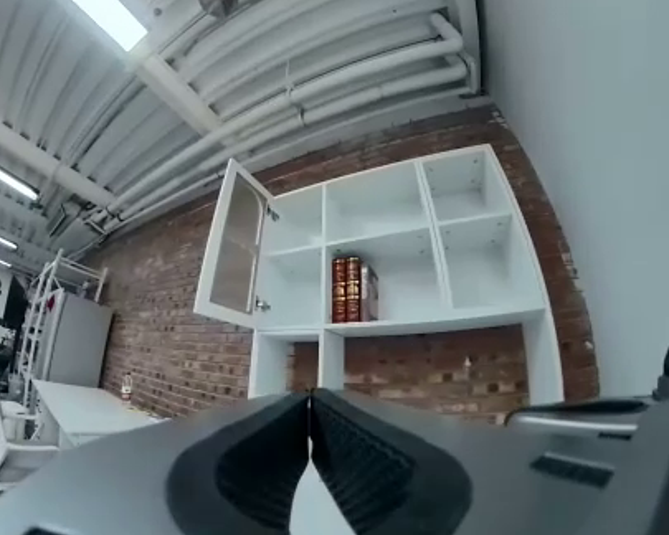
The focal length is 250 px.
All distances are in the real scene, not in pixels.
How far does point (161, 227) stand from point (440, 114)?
2.606 meters

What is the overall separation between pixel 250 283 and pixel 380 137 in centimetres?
122.0

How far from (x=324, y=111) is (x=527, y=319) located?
1433 mm

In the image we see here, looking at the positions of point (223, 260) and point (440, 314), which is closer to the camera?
point (440, 314)

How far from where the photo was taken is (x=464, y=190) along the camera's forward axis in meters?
1.060

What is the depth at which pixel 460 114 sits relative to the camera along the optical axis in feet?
4.396

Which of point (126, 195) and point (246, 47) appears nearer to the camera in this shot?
point (246, 47)

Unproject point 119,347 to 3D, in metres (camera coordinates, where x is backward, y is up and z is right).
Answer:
(-1.733, -0.747, -1.930)

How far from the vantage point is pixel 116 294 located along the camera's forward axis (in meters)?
2.065

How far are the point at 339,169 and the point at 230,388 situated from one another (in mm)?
1445

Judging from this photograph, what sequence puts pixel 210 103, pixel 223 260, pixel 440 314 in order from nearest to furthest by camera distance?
pixel 440 314 → pixel 223 260 → pixel 210 103

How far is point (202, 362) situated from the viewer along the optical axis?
1.340 m

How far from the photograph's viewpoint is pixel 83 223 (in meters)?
2.244

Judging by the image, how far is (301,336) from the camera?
899 mm

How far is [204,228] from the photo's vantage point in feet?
5.978

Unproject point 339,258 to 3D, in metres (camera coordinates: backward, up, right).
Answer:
(-0.991, 0.036, 0.020)

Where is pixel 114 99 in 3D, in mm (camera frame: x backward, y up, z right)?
(-1321, 1371, -1725)

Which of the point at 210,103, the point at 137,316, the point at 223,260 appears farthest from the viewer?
the point at 137,316

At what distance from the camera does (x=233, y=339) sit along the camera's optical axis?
132.3 cm

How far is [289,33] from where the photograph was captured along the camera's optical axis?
1.187 metres

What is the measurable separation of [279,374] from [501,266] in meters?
0.997

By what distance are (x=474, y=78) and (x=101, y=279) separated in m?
3.864
